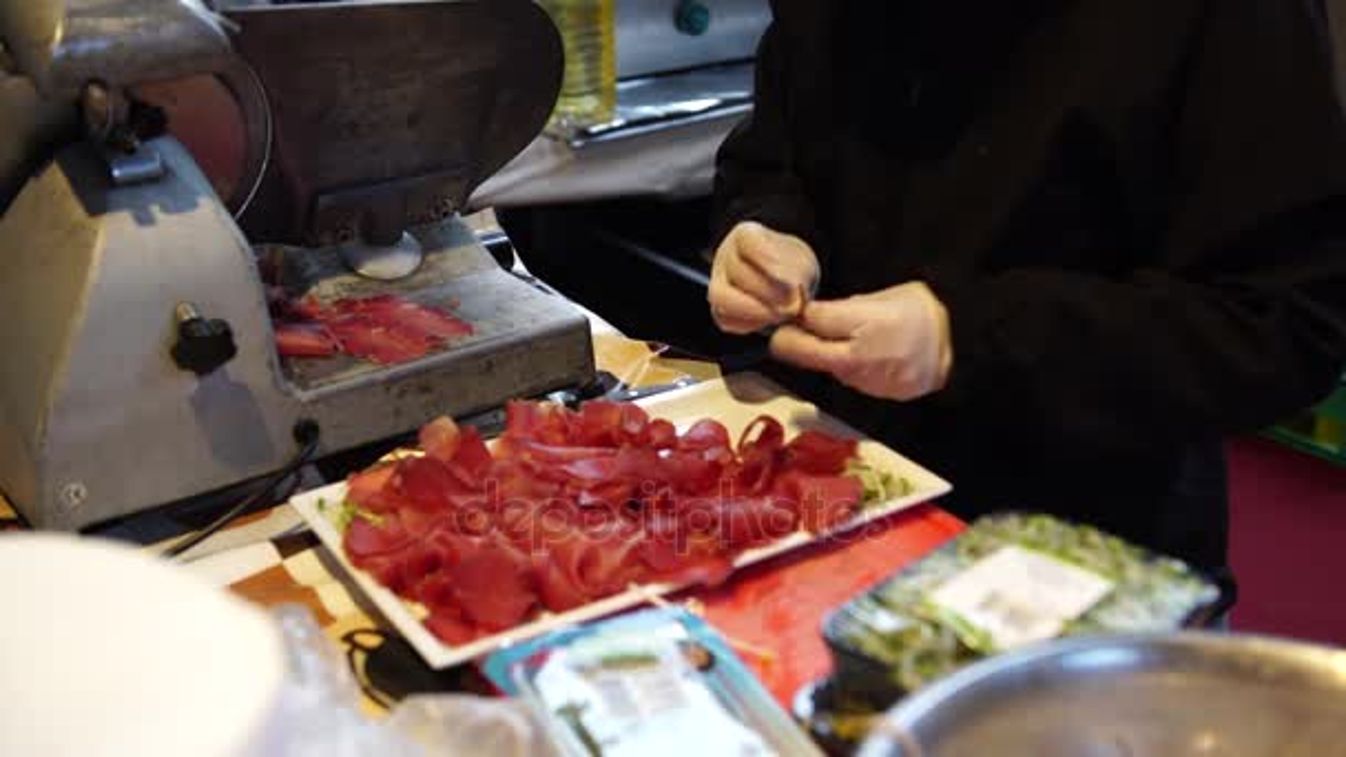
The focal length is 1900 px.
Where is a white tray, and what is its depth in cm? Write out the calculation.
Pixel: (663, 406)
Opposite edges: (366, 592), (875, 441)
Size in the image = sqrt((875 - 366)**2 + (592 - 441)**2) = 531 px
Physical size ~ 35.4 cm
Distance from the camera = focal length * physical size / size in the image = 1900 * 35.4 / 531 = 126.7 cm
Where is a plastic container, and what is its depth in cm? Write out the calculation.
Pixel: (1001, 603)
Opposite edges: (829, 647), (1183, 563)
Size in the image = sqrt((1183 - 829)**2 + (647 - 563)**2) = 364 px
Physical size ~ 17.7 cm
Distance from the camera = focal length * physical size / size in the image = 1900 * 17.7 / 364 = 92.4 cm
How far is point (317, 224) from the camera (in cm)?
131.1
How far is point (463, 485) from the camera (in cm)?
112.3
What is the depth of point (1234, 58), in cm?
104.7
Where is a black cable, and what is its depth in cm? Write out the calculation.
Pixel: (288, 470)
Opposite edges: (164, 556), (317, 434)
Size in the image = sqrt((317 - 164)**2 + (556 - 434)**2) = 196 px
Physical size ~ 12.2 cm
Distance from the camera = focal length * physical size / size in the image = 1900 * 12.2 / 196 = 118.3 cm
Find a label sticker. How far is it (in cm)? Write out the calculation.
Pixel: (1021, 596)
Opposite edges: (930, 598), (1112, 587)
Size in the image = sqrt((1112 - 930)**2 + (598 - 587)**2) = 182 px
Physical size ~ 8.8 cm
Distance from the camera = focal length * physical size / size in the image = 1900 * 8.8 / 182 = 91.9 cm
